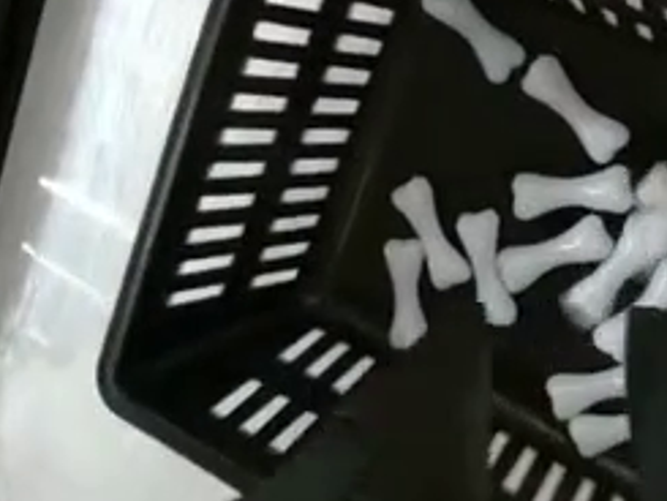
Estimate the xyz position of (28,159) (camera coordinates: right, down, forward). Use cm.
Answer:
(-7.9, -2.5, 24.9)

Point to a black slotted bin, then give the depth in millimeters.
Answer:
(281, 211), 189 millimeters

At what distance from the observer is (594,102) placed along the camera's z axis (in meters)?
0.17

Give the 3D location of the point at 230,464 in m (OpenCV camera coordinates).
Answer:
(-0.018, 0.038, 0.168)

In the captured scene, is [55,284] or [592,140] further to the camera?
[55,284]

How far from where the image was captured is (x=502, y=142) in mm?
183

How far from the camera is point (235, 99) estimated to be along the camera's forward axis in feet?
0.58

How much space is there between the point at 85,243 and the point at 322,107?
9.2 centimetres

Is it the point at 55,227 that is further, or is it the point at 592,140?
the point at 55,227

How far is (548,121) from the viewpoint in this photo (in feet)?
0.58

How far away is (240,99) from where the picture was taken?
17.6 cm

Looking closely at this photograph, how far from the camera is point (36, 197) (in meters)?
0.25

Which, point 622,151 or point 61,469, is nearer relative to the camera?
point 622,151

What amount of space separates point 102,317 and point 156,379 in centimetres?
7.6

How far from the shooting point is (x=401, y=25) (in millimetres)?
184

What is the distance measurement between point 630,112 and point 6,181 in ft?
0.55

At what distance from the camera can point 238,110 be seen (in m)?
0.17
